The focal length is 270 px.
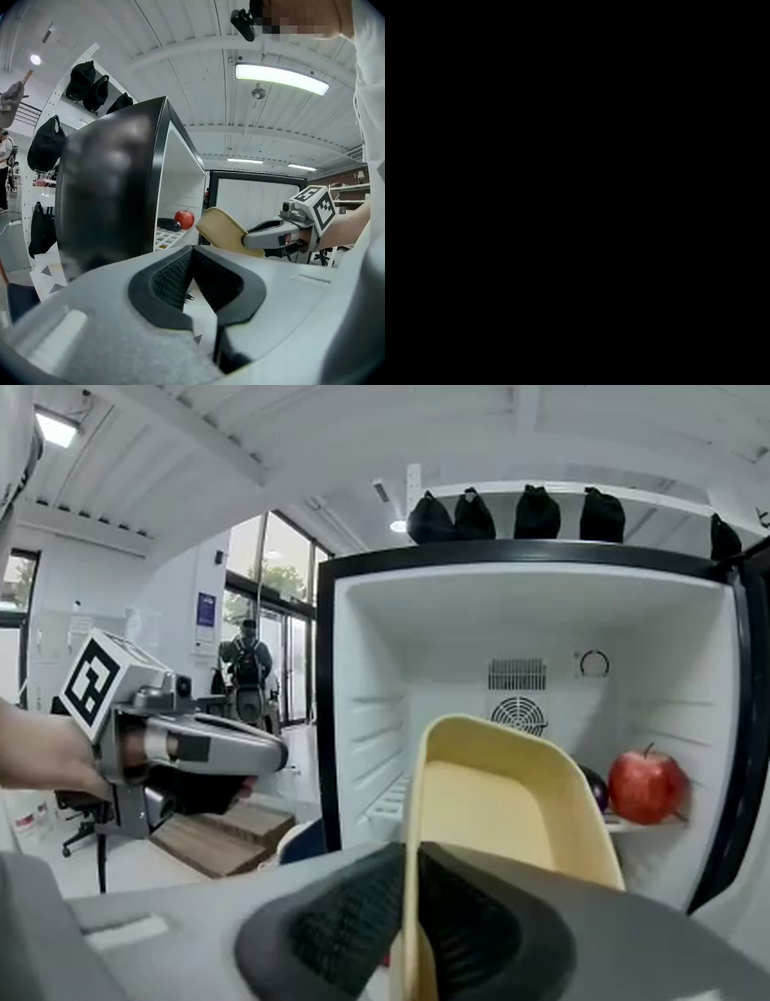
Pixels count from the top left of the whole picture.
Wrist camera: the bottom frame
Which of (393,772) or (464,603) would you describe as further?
(393,772)

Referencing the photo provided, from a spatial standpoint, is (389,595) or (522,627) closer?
(389,595)

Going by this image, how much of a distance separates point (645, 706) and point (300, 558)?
19.569ft

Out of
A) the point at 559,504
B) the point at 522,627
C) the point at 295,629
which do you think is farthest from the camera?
the point at 295,629

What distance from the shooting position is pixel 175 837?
160.9cm

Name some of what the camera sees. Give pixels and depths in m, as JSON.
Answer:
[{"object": "container", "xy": [513, 809], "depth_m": 0.150}, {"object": "red apple", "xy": [650, 785], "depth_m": 0.176}]

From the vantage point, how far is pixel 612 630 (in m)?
0.310

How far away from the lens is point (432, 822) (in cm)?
13.9

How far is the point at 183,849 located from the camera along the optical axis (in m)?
1.497

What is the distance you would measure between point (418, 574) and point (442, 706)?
241 mm

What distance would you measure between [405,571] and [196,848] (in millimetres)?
2230

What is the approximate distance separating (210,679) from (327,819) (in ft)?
13.010

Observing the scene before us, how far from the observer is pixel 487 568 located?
204 mm

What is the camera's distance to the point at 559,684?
1.179 ft

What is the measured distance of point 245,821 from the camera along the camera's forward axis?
184.0cm

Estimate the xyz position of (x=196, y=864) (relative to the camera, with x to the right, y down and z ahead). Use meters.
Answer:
(-1.266, 1.090, 1.408)

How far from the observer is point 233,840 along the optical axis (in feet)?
5.619

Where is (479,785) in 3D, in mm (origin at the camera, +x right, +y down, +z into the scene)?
(58, 58, 156)
